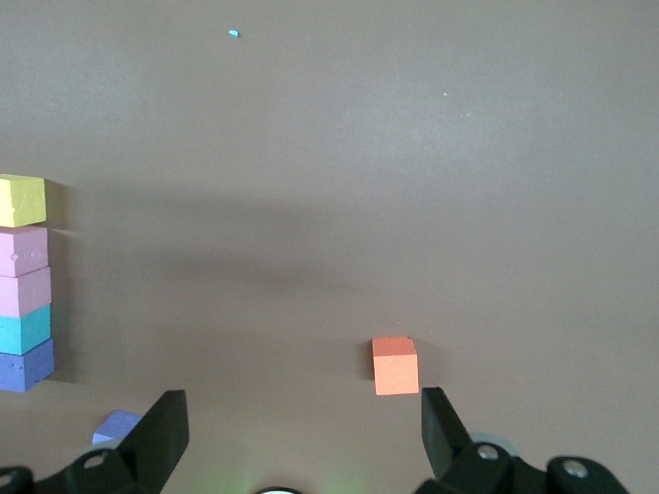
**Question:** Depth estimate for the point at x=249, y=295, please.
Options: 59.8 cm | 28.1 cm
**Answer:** 59.8 cm

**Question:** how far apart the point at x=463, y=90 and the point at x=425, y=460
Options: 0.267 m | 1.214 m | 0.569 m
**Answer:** 0.569 m

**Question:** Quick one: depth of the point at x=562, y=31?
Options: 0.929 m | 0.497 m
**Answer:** 0.497 m

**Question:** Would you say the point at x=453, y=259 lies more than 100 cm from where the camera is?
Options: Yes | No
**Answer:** No

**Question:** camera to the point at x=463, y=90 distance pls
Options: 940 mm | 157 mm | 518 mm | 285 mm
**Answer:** 518 mm

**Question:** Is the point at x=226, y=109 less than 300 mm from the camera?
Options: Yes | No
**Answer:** No

